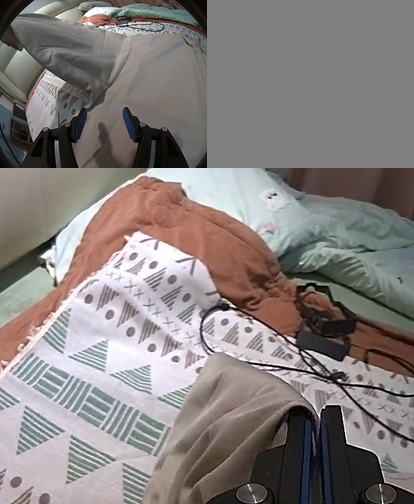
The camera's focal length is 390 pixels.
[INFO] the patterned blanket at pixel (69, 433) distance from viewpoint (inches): 20
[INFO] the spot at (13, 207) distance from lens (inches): 25
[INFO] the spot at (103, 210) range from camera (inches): 31
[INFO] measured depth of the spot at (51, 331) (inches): 24
